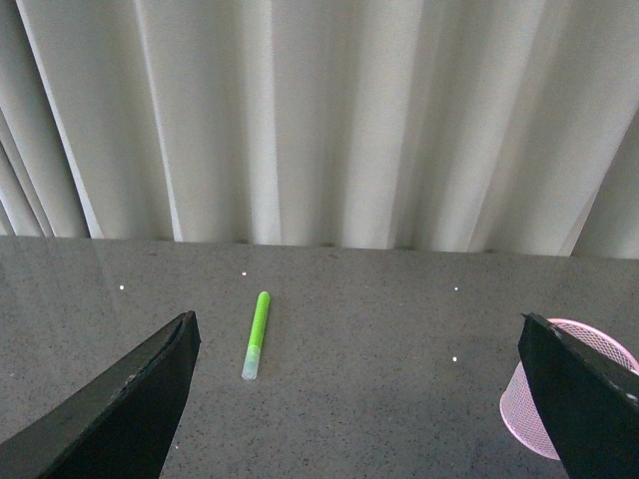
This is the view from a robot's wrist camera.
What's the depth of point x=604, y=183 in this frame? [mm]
617 millimetres
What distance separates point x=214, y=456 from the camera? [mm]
352 millimetres
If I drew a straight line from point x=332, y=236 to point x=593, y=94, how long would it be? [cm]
42.3 centimetres
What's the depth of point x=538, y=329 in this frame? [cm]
9.3 centimetres
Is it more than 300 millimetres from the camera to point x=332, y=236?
yes
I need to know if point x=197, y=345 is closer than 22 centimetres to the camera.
yes
